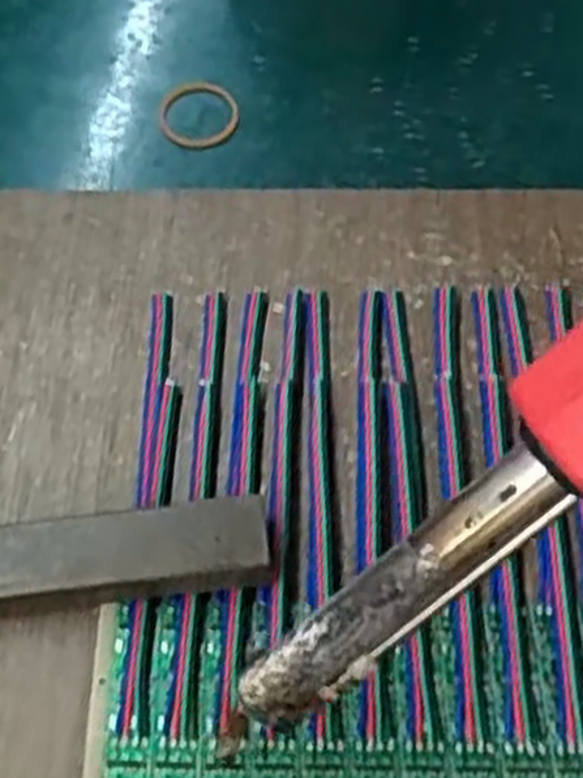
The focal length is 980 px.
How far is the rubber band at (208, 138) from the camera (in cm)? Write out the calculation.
Opposite edges: (158, 116), (239, 116)
Actual size ~ 3.3 cm
Size in pixels = 239 - 158 = 81 px
Distance = focal length * actual size / size in pixels = 980 * 3.3 / 81 = 39.9 cm
